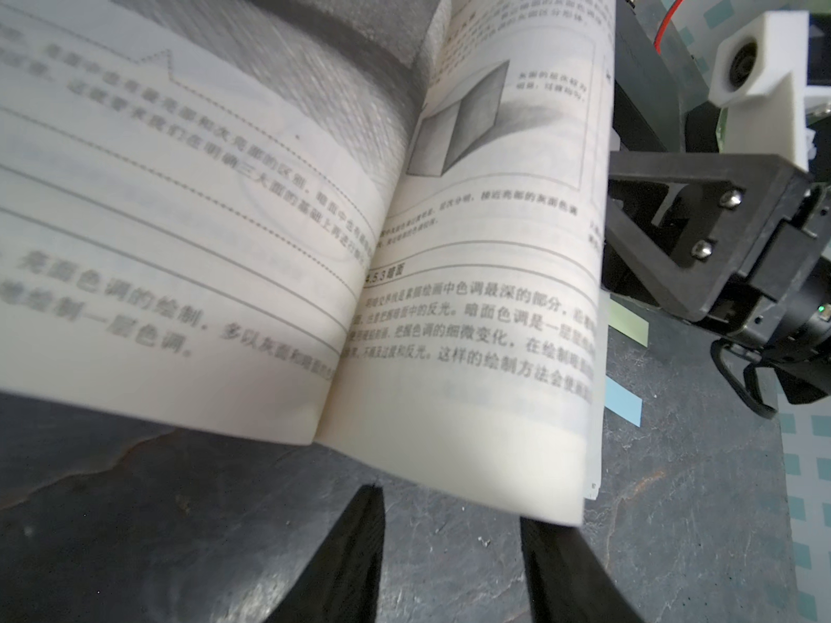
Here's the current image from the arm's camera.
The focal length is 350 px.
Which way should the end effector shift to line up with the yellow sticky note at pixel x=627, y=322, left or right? Right
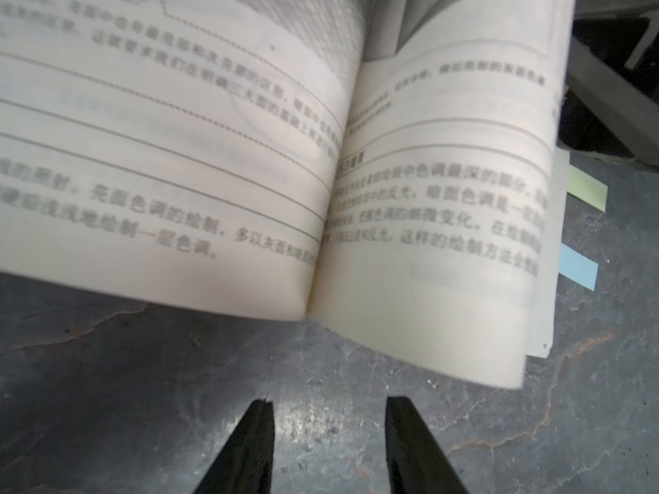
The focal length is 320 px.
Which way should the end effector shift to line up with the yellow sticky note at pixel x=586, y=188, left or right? Right
